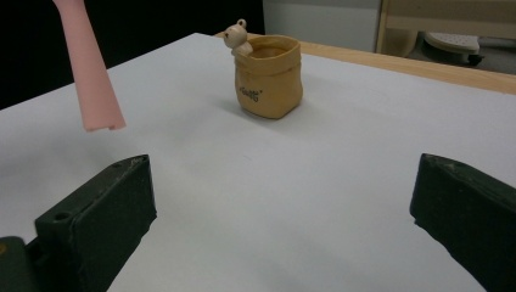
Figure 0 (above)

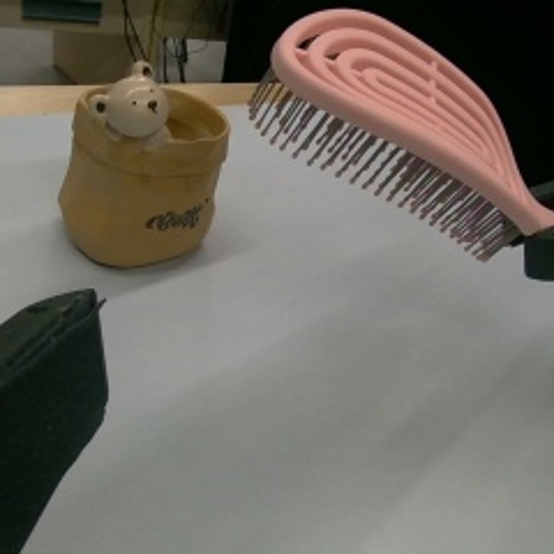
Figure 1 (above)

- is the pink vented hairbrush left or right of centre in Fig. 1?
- Right.
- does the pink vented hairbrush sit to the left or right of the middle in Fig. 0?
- Left.
